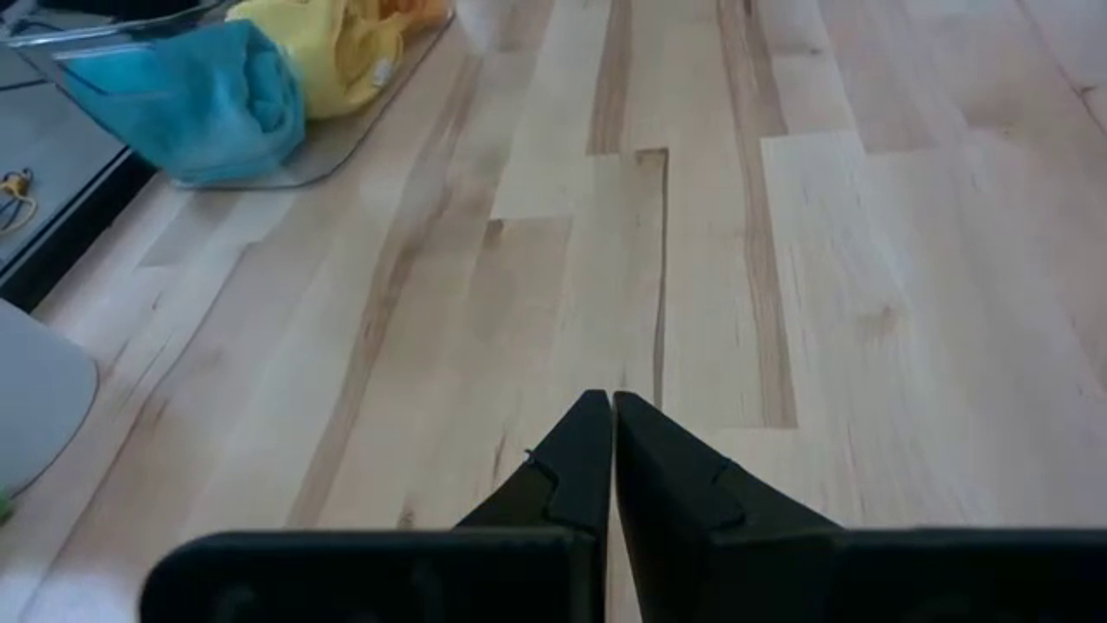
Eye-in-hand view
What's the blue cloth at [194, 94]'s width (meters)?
0.115 m
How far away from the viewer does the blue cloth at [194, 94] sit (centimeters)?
31.7 cm
